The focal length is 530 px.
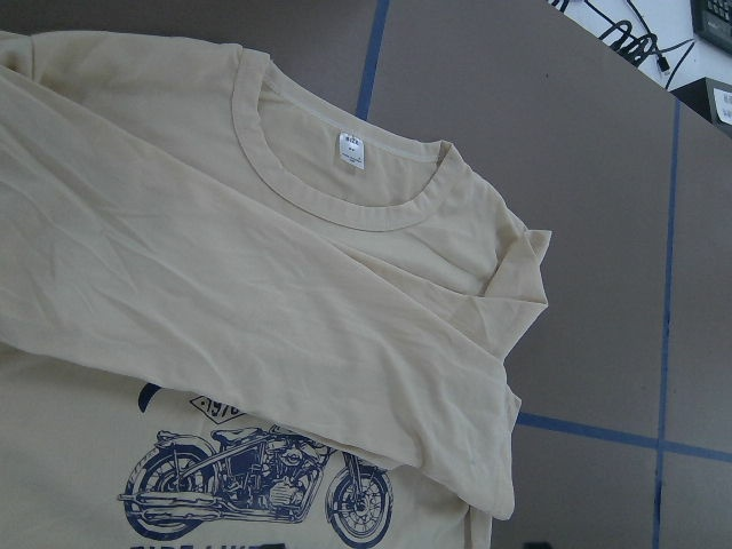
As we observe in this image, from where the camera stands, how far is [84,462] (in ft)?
0.907

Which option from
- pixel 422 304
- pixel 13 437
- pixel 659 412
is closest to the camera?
pixel 13 437

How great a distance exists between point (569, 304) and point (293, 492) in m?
0.303

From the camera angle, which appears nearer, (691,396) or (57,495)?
(57,495)

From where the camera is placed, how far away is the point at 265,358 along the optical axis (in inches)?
12.80

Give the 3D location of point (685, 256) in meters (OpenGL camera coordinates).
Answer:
(0.363, 0.024, -0.605)

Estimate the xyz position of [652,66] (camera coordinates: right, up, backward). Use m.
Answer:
(0.428, 0.316, -0.795)

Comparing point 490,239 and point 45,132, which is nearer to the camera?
point 45,132

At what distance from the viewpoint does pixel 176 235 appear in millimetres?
308

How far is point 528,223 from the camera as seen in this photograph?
0.477 metres

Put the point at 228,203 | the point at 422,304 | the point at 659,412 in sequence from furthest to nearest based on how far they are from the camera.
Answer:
the point at 659,412 > the point at 422,304 > the point at 228,203

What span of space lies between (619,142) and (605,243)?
11.7 centimetres

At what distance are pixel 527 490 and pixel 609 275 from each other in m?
0.226

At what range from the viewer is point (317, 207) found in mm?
365

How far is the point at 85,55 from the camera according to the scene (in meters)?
0.296

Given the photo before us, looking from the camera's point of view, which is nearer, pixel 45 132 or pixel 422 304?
pixel 45 132

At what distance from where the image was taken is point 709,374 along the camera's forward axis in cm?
60.3

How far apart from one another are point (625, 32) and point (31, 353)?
738 millimetres

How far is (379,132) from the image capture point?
39.9 cm

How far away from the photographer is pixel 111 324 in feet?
0.913

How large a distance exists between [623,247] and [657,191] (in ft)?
0.320

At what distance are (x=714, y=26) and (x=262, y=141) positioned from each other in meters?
0.920

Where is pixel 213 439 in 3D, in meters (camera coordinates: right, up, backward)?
(-0.090, -0.095, -0.312)
